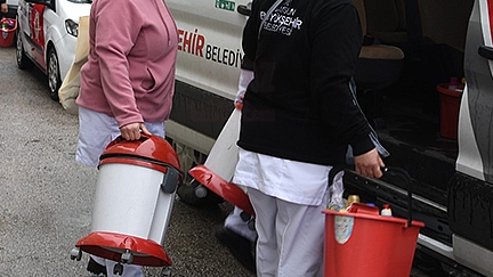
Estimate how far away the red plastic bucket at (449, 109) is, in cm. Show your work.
Opposite edges: (452, 78), (447, 139)
Real size ≈ 31.0 cm
Size in the image = √((452 − 447)² + (139 − 78)²) = 61 px
Focal length ≈ 960 px
Distance from the camera = focal length × real size / size in the image = 960 × 31.0 / 61 = 487.9 cm
